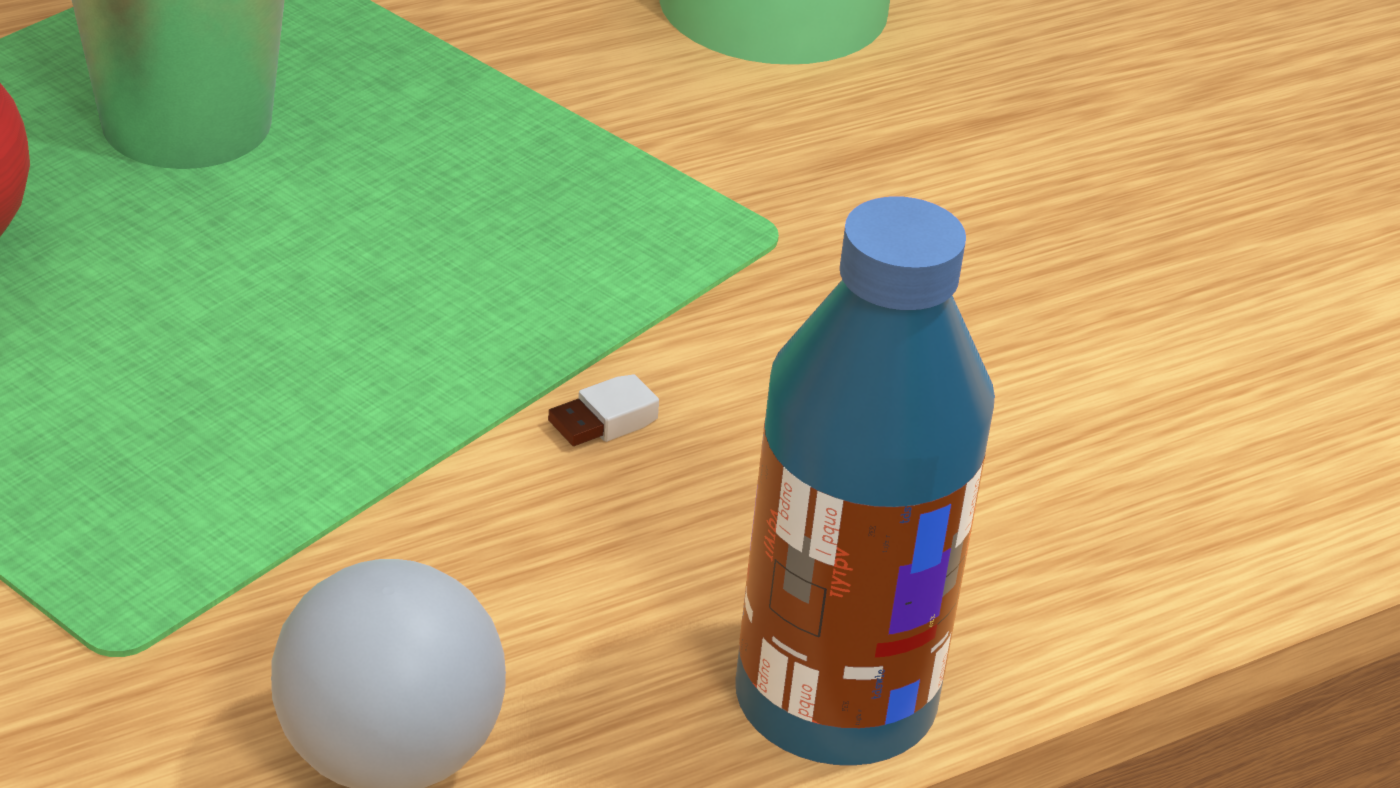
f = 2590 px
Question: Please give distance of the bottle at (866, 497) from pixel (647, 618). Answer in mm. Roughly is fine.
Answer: About 123 millimetres apart.

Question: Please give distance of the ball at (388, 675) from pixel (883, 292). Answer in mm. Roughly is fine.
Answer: About 159 millimetres apart.

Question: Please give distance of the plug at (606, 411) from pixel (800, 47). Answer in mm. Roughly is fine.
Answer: About 239 millimetres apart.

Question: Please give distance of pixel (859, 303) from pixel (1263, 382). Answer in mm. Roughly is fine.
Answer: About 269 millimetres apart.

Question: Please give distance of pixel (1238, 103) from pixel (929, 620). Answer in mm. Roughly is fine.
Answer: About 385 millimetres apart.

